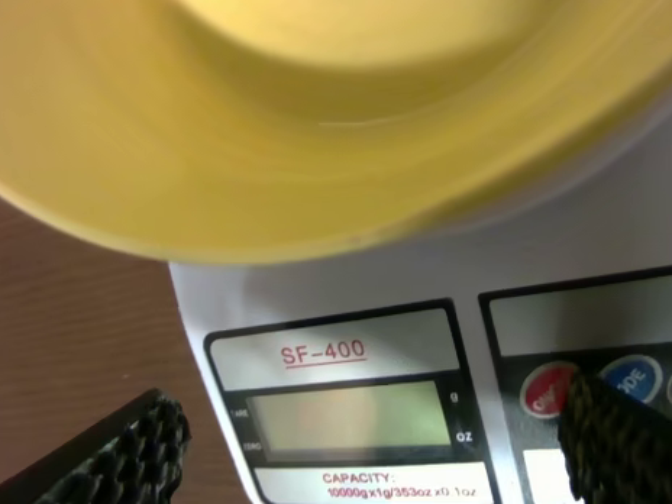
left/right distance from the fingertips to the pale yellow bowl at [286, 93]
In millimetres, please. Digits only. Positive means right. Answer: -15
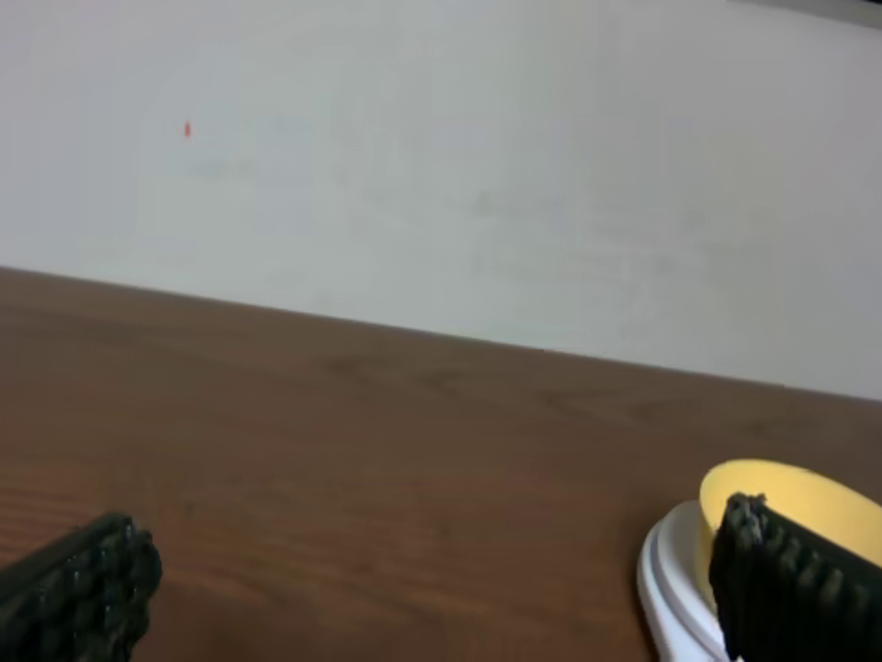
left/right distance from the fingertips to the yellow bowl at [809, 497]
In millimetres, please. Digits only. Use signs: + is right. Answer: +217
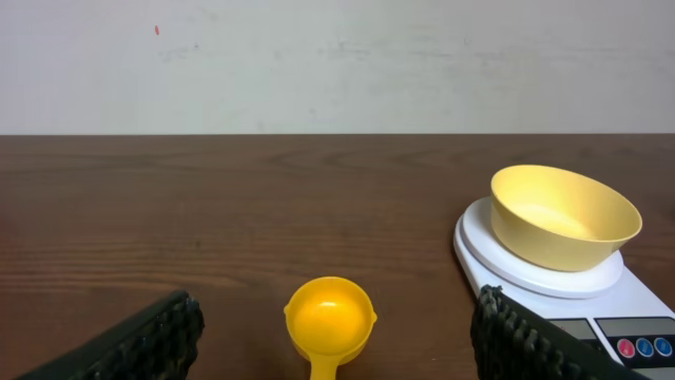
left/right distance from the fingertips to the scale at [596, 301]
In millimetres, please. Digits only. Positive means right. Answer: +211
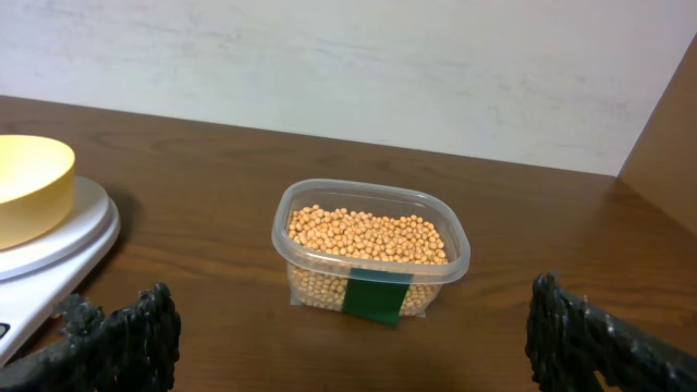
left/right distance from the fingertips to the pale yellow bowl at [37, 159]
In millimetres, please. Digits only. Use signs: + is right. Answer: -269
